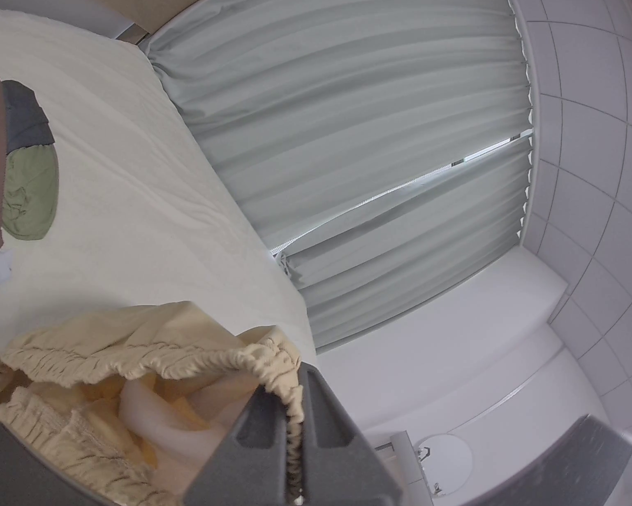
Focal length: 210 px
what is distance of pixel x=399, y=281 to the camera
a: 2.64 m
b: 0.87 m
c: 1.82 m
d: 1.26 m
c: 1.82 m
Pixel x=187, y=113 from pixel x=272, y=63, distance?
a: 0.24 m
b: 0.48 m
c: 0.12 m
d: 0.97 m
b: 0.48 m
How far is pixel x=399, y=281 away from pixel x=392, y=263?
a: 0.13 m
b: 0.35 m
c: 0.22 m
c: 0.22 m
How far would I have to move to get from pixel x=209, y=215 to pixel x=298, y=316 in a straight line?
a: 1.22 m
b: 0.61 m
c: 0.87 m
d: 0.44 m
c: 0.87 m
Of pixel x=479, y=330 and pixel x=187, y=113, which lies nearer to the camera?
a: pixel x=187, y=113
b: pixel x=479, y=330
a: pixel x=187, y=113
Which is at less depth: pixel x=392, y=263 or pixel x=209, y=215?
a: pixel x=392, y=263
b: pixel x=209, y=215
b: pixel x=209, y=215
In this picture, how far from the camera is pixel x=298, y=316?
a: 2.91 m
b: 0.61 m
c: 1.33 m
c: 1.33 m
